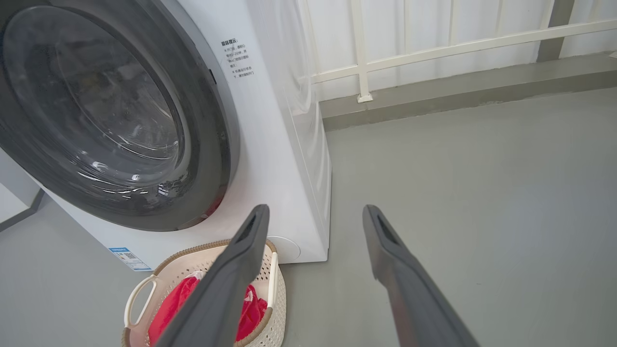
The actual distance between the spot at pixel (415,70) and the spot at pixel (324,297) is close to forty inches.
Of the spot at pixel (415,70) and the spot at pixel (324,297), nearest the camera position is the spot at pixel (324,297).
In camera coordinates, the spot at pixel (172,232) has a depth of twenty-two inches.
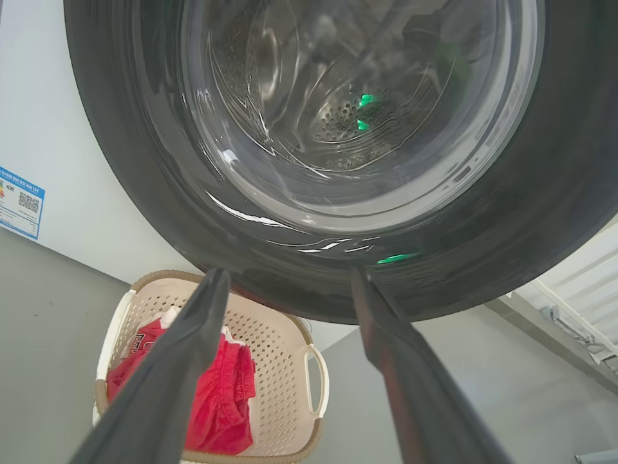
The actual distance between the spot at pixel (89,372) and the spot at pixel (46,412) is close to two inches.
Of the spot at pixel (46,412) and the spot at pixel (89,372), nearest the camera position is the spot at pixel (46,412).
In camera coordinates, the spot at pixel (340,367) has a depth of twenty-seven inches.
